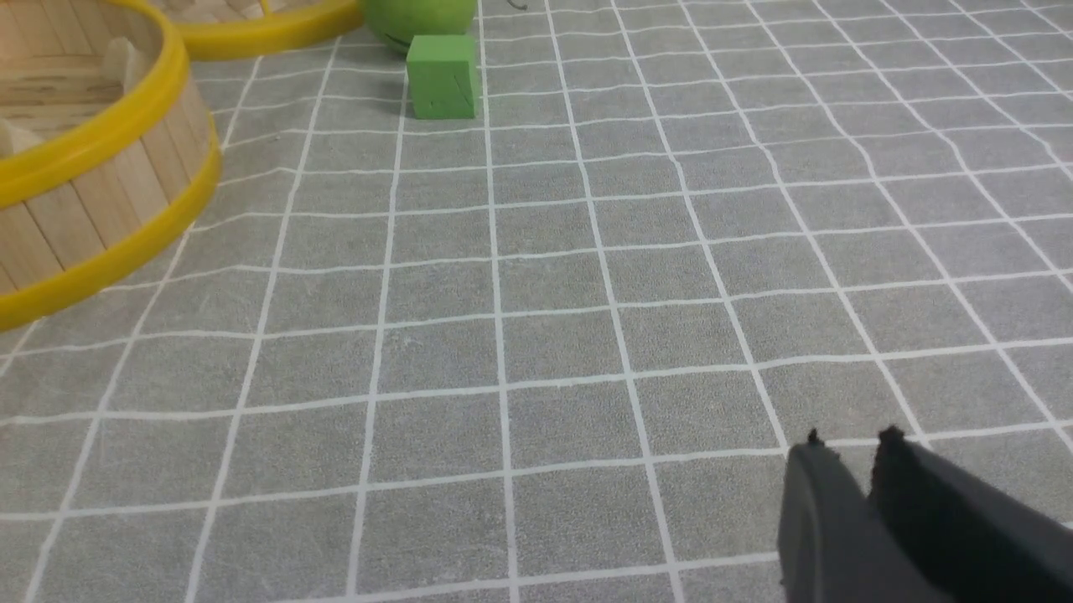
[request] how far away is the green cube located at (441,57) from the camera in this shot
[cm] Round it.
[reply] 42 centimetres.
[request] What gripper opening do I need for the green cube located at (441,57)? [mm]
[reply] 38 millimetres.
